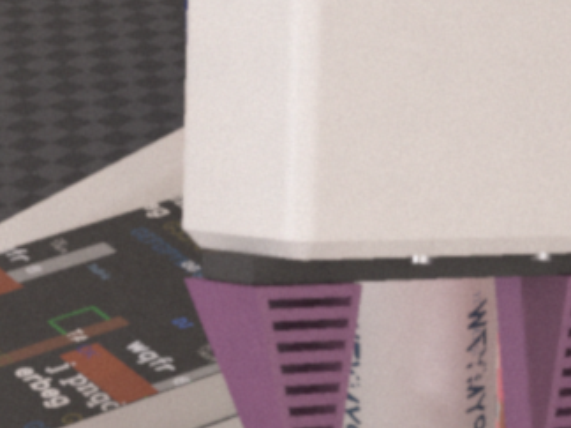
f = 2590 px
**Question:** Please estimate how far the spot at pixel column 133, row 296 lies from the spot at pixel column 192, row 425. (Unit: cm) A rough figure will do. Use a full sentence.
**Answer:** The estimated distance from the spot at pixel column 192, row 425 to the spot at pixel column 133, row 296 is 9 cm.

**Question:** Is the gap between the camera and the spot at pixel column 238, row 398 smaller than 40 cm?
**Answer:** Nope.

**Question:** For this image, determine the depth of the spot at pixel column 437, row 296. (Unit: cm) A rough figure will do. Use a full sentence.
**Answer:** From the lens, the spot at pixel column 437, row 296 is about 101 cm away.

**Question:** Determine whether the spot at pixel column 379, row 390 is located at a distance greater than 70 cm from the camera.
**Answer:** Yep.

